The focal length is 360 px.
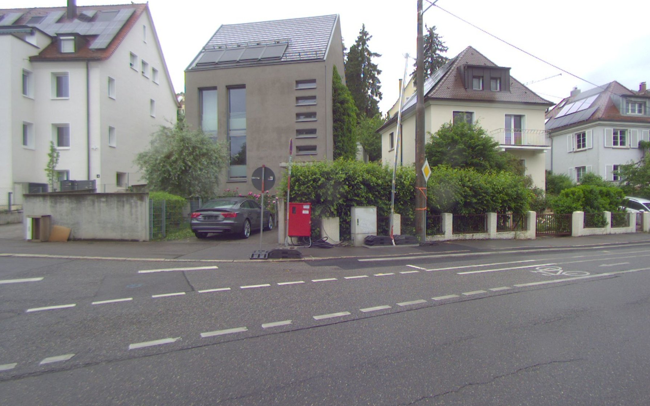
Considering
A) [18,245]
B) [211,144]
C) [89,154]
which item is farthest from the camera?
[89,154]

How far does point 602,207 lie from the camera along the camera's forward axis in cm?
1804

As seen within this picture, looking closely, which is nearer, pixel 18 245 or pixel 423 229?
pixel 18 245

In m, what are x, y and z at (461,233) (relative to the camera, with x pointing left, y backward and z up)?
(-5.26, -13.71, -1.13)

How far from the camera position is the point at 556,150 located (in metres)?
34.6

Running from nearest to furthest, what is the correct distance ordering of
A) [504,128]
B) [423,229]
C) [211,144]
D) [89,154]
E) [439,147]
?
[423,229], [211,144], [439,147], [89,154], [504,128]

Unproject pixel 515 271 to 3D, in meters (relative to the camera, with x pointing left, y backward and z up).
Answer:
(-4.06, -7.54, -1.42)

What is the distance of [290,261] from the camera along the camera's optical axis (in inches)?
334

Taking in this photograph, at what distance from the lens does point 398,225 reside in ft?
41.5

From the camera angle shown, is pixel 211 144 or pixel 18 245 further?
pixel 211 144

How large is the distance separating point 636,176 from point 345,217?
2415 centimetres

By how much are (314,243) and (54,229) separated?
8.60 metres

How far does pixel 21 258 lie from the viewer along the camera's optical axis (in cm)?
800

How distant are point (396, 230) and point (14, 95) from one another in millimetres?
23386

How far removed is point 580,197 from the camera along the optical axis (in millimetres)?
18028

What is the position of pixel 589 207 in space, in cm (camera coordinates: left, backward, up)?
(-1352, -1798, -22)

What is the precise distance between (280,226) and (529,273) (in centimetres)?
692

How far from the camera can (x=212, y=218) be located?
11.8m

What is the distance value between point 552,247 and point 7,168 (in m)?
27.5

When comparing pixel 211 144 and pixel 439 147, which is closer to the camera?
pixel 211 144

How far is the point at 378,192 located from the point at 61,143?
2124 cm

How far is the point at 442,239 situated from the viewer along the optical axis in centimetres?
1280

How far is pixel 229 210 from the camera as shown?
11.9 metres
